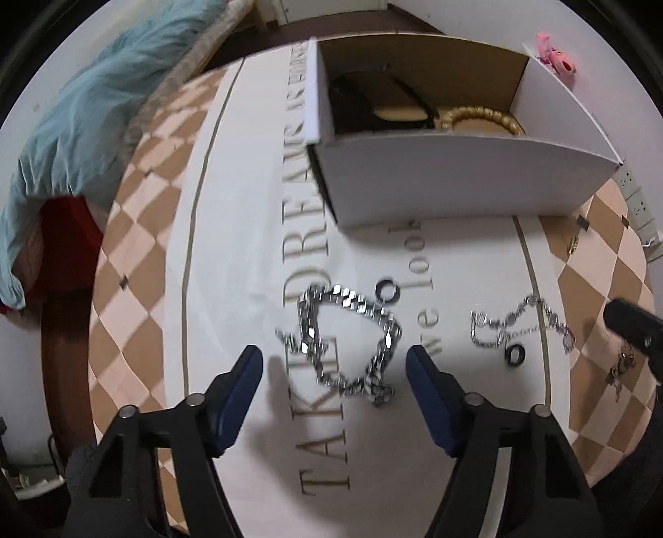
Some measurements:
I want the one farther from the camera, the spot at [211, 134] or the spot at [428, 226]. Reply in plain English.
Answer: The spot at [211, 134], I'd say.
What's the distance from my viewpoint to the spot at [229, 201], in cm? No need to be exact. Reply in plain English.
Answer: That's 17 cm.
Quick one: depth of the spot at [201, 268], in cm? No need to be exact. Reply in plain English.
Answer: The spot at [201, 268] sits about 16 cm away.
Give me the range from the camera to the spot at [415, 458]. Answer in cm. No need to be exact. Reply in plain English.
Answer: It's about 11 cm away.
How far does the camera sit from the spot at [267, 121], in cm? No need to be exact. Reply in plain English.
Answer: I'd say 19 cm.
Given 10 cm, is the spot at [290, 289] nearer the camera than that? Write 1 for yes and 0 for no.
Answer: 0
